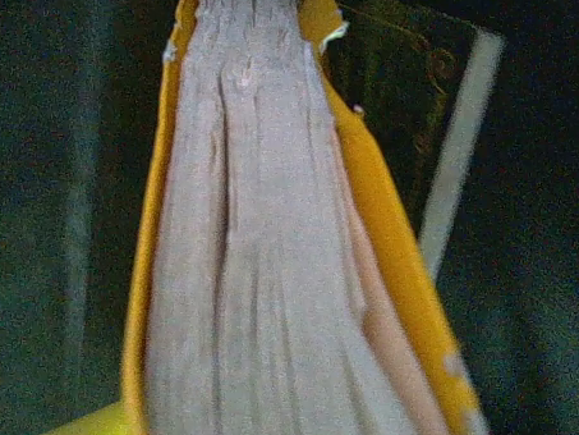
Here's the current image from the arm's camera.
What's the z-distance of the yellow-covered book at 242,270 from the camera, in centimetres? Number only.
6.3
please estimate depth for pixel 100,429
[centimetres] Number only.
6.8
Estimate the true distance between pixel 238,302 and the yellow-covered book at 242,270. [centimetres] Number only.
0.4
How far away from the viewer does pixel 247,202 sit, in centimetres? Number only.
6.7
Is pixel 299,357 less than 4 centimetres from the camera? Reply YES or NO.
NO
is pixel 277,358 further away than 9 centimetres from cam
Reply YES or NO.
NO
